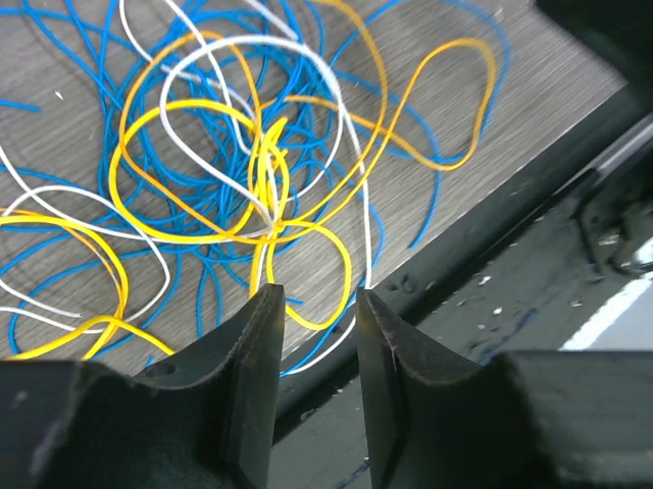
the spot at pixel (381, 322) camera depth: 10.2 cm
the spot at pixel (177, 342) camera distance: 20.9 cm
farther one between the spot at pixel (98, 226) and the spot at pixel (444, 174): the spot at pixel (444, 174)
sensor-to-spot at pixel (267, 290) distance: 13.2 cm
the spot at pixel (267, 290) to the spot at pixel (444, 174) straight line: 16.5 cm
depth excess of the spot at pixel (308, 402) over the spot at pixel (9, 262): 7.6 cm
